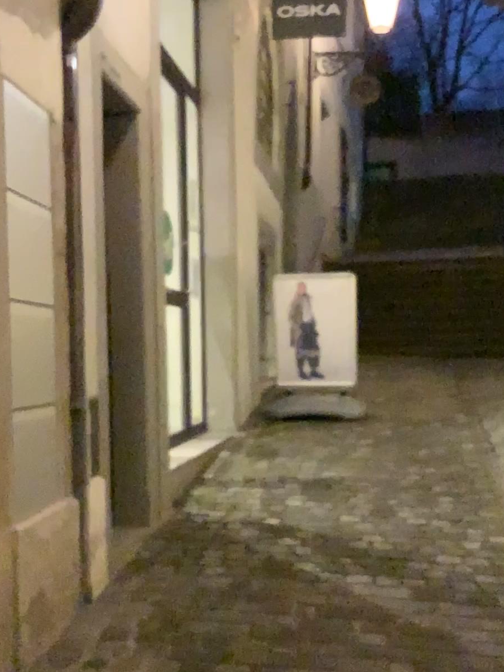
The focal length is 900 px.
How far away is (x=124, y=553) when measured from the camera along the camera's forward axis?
3.70 metres

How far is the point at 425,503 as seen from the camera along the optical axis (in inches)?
177

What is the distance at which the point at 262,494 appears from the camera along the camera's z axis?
4663 millimetres

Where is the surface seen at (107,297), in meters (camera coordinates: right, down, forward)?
(-0.61, -0.16, 3.86)

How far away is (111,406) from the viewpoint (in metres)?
3.98

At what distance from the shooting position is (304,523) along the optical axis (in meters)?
4.16

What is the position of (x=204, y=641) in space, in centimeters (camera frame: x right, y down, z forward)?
(-15, 98, 285)

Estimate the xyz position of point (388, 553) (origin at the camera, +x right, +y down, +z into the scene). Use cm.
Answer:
(57, 91, 374)

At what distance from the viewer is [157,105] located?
476 cm

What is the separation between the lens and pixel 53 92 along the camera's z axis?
3001 mm

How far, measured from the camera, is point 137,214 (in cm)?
427

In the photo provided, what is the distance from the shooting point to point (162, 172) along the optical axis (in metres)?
4.79
